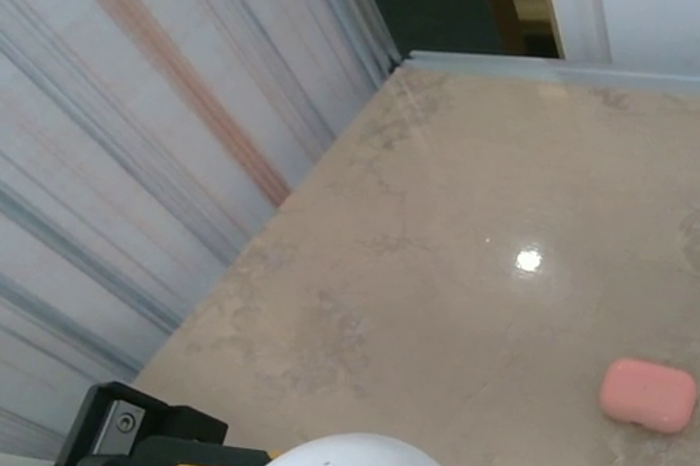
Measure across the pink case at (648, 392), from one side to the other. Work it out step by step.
Real span ~ 4.3 cm
Edge pixels: (641, 424), (656, 364)
Span in the image = sqrt((656 - 641)**2 + (424 - 364)**2) = 62 px
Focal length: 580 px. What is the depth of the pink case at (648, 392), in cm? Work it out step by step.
Depth = focal length * real span / span in the image = 580 * 4.3 / 62 = 40.2 cm
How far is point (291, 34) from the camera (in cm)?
73.5
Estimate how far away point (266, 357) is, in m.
0.587
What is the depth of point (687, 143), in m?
0.517
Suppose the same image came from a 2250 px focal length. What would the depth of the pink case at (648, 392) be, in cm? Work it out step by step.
Depth = focal length * real span / span in the image = 2250 * 4.3 / 62 = 156.0 cm
